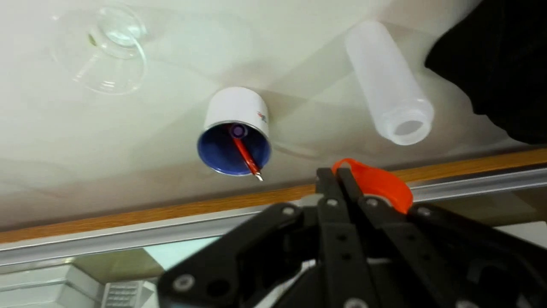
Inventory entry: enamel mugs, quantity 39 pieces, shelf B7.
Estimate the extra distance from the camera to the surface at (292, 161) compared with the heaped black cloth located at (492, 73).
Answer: roughly 17.6 cm
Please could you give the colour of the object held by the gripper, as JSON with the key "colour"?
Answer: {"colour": "orange-red"}
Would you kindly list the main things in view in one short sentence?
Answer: In view are a mug with a pen in it, a translucent bottle-like container, a clear glass-like item, some dark fabric, and a gripper holding something.
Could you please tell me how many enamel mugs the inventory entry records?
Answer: The entry records 39 pieces.
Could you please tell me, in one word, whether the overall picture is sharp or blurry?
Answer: Blurry
